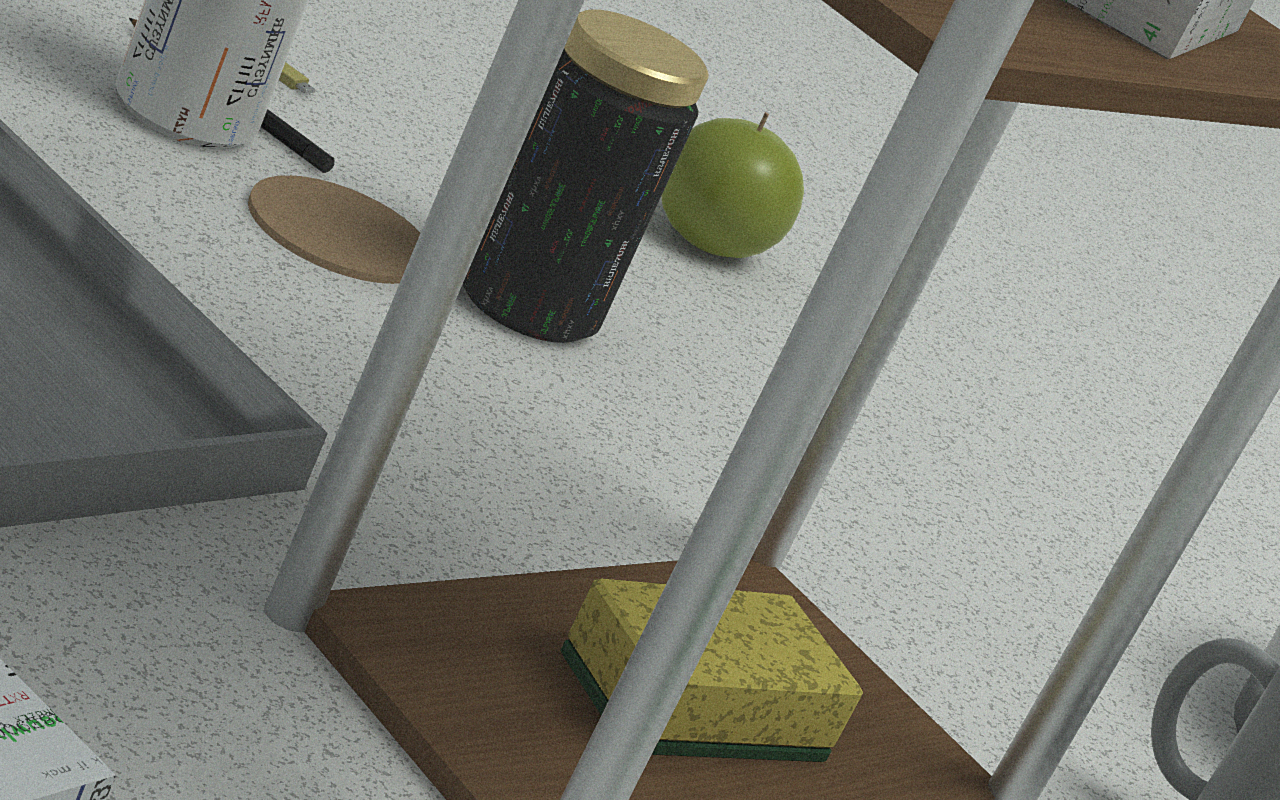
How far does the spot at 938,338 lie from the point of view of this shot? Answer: approx. 56.6 in
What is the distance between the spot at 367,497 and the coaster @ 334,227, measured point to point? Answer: approx. 13.3 in
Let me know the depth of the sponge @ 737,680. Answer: approx. 37.2 in
